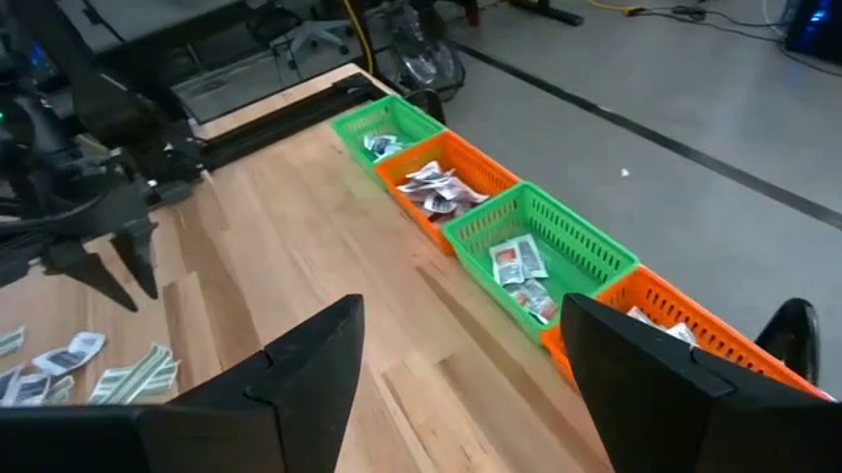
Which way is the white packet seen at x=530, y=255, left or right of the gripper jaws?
right

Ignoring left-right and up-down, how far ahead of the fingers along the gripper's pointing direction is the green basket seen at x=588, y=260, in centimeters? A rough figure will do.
28 centimeters

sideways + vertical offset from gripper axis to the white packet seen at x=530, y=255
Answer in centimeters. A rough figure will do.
10 centimeters to the right and 12 centimeters down

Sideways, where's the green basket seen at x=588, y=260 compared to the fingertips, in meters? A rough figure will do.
0.14 meters to the right

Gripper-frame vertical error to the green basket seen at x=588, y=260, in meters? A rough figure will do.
0.11 meters down

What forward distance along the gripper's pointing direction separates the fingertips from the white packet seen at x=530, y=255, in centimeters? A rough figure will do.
32 centimeters

